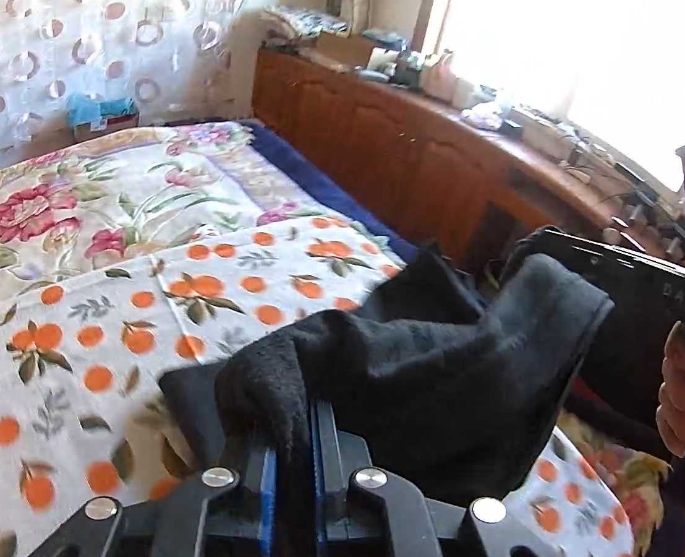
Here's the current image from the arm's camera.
depth of the spot at (453, 90): 1432mm
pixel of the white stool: white stool not visible
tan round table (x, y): tan round table not found
orange-print sheet position in the image: (17, 366)
